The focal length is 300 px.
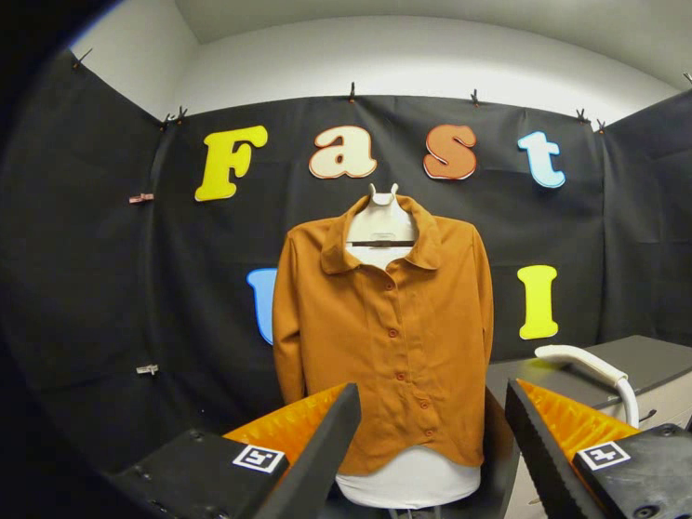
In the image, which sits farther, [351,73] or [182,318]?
[351,73]

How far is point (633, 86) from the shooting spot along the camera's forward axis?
1.130m

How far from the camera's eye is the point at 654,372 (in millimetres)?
317

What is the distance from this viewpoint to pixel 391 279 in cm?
53.7

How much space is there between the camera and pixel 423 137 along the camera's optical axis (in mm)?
1013

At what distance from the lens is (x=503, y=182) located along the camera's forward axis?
3.221ft

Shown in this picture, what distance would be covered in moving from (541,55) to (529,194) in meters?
1.348

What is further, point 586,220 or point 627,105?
point 627,105

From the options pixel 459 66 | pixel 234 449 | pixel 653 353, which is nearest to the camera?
pixel 234 449

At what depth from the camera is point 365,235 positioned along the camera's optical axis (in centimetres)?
59.5

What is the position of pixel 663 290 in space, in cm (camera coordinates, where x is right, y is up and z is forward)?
(113.9, -14.2, 65.4)

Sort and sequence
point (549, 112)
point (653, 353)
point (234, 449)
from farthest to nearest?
point (549, 112)
point (653, 353)
point (234, 449)

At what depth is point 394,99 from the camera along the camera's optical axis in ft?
3.384

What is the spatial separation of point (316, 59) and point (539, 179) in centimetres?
135.8

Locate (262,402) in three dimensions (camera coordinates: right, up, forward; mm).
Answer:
(-325, -551, 930)

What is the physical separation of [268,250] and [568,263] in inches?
42.99

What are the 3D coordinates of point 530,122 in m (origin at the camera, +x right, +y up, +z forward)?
(0.734, 0.687, 0.992)

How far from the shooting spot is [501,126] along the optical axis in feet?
3.281

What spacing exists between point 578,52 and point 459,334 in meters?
2.429

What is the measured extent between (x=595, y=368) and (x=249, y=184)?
1.139m

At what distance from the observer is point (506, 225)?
0.979 metres

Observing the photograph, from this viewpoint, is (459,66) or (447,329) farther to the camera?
(459,66)

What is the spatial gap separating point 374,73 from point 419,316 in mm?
1401
